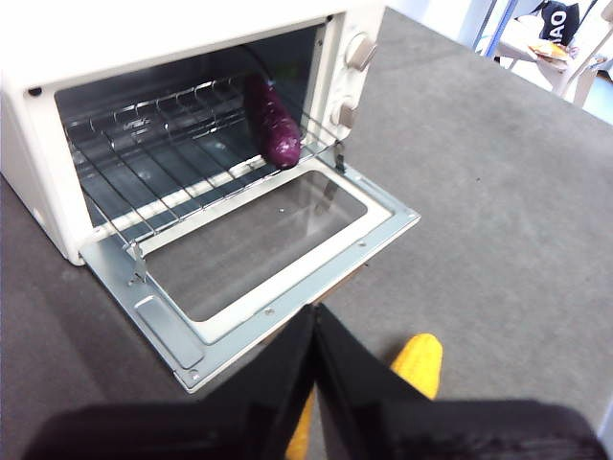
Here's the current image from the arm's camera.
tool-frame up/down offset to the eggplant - up 1.6 cm
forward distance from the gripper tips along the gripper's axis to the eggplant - 30.5 cm
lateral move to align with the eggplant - left 3.7 cm
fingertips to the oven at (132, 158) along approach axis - 37.5 cm
